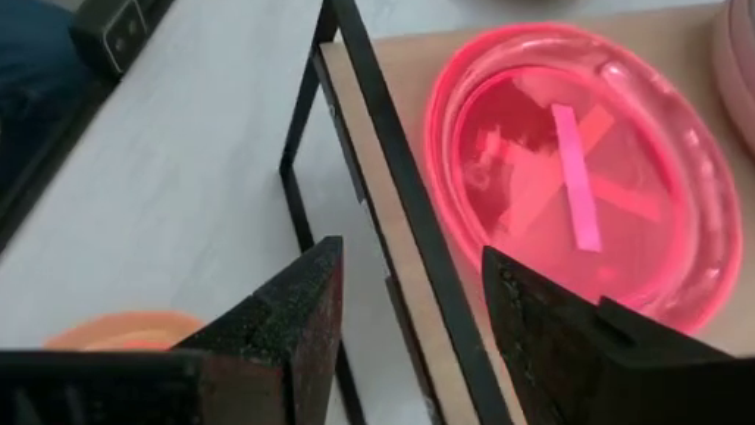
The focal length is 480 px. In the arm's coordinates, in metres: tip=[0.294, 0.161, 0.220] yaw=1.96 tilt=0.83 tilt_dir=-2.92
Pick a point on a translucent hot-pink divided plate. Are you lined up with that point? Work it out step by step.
Translucent hot-pink divided plate: pixel (582, 181)
Going straight down, the gripper lands at: (311, 349)
Error right in the picture ~ 0.109 m
Error up in the picture ~ 0.062 m
Picture right, in the arm's axes = (cos(yaw), sin(yaw)) = (cos(1.96), sin(1.96)) = (-0.379, 0.925)
Picture up, in the arm's axes = (-sin(yaw), cos(yaw)) = (-0.925, -0.379)
Move = error right * picture right + error up * picture up = 0.109 * (-0.379, 0.925) + 0.062 * (-0.925, -0.379) = (-0.099, 0.077) m
New position = tip + move = (0.294, 0.161) + (-0.099, 0.077) = (0.195, 0.238) m
Length of the move = sqrt((-0.099)**2 + 0.077**2) = 0.125 m
Lined up (within 0.02 m)? 0.125 >= 0.02, so no
